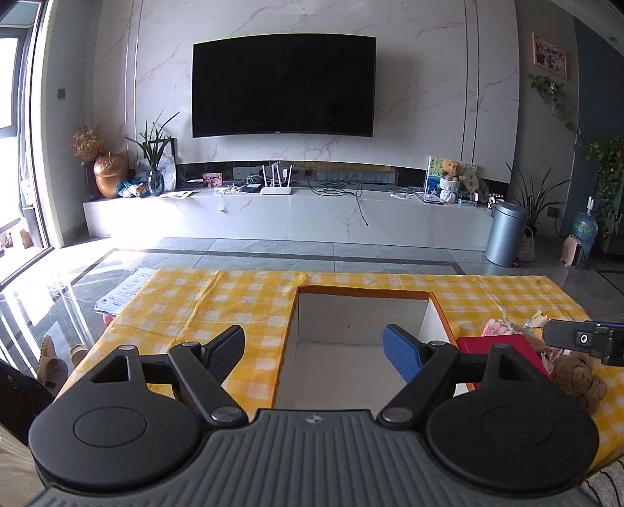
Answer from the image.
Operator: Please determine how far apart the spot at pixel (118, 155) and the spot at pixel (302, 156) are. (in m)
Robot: In the real scene, the spot at pixel (118, 155) and the spot at pixel (302, 156) are separated by 1.42 m, point to point.
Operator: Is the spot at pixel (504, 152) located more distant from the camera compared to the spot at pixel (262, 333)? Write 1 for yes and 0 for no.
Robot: 1
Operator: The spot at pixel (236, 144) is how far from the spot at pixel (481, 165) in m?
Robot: The actual distance between the spot at pixel (481, 165) and the spot at pixel (236, 144) is close to 1.77 m.
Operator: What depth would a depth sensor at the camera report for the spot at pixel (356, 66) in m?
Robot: The range from the camera to the spot at pixel (356, 66) is 1.48 m.
